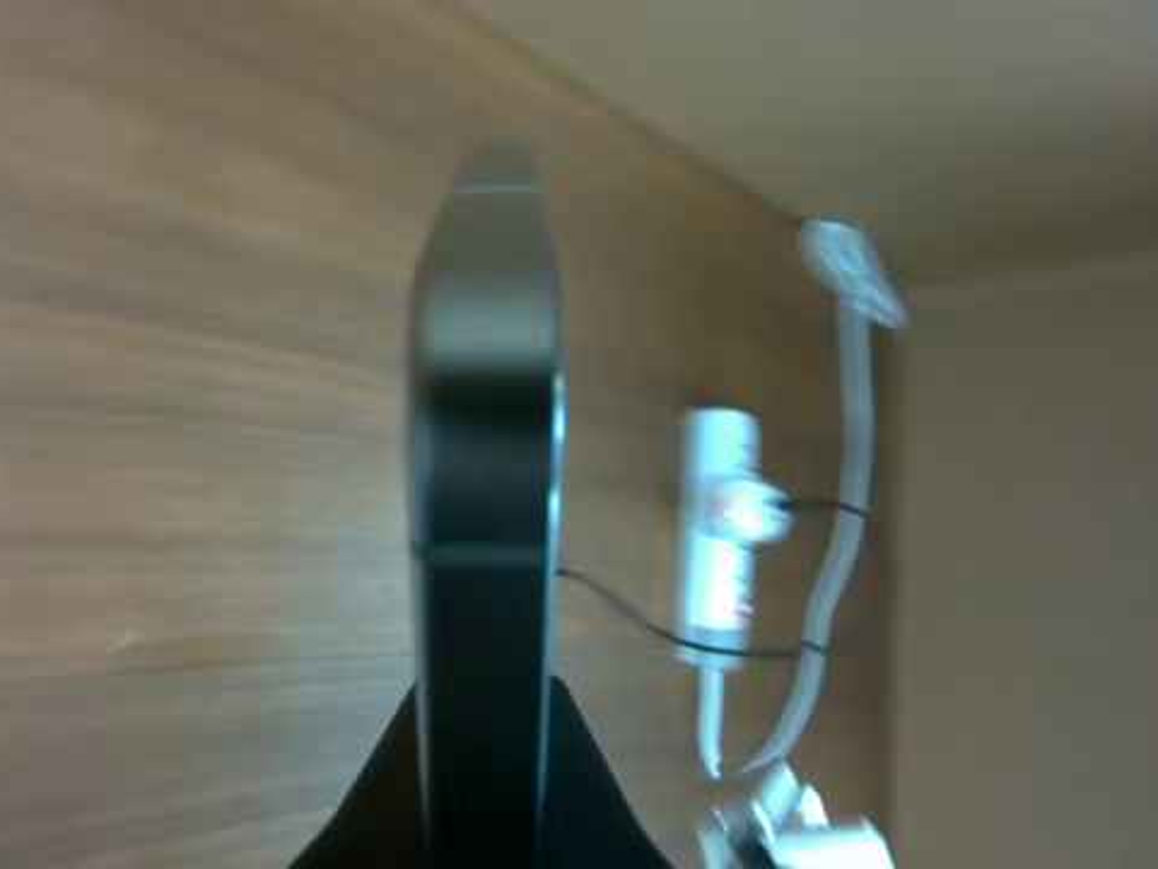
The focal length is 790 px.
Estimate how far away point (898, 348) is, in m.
0.917
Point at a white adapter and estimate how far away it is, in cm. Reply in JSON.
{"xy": [737, 517], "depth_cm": 59.0}
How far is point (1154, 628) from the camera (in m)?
0.724
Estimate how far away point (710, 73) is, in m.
0.550
